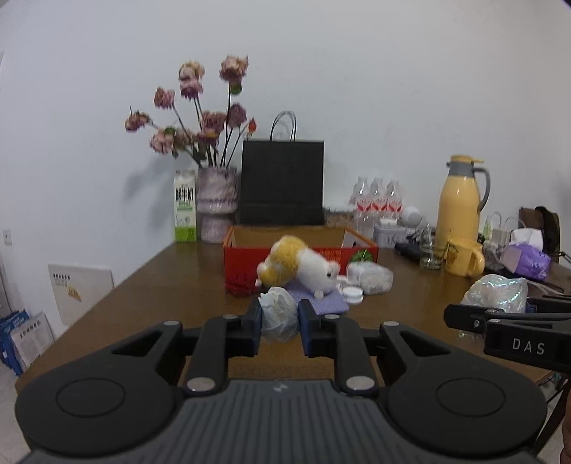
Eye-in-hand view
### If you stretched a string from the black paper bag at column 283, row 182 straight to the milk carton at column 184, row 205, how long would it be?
326 mm

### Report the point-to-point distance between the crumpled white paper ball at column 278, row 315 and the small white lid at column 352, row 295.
352 mm

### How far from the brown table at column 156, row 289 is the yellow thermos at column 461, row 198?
801 mm

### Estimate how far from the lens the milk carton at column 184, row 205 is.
838 mm

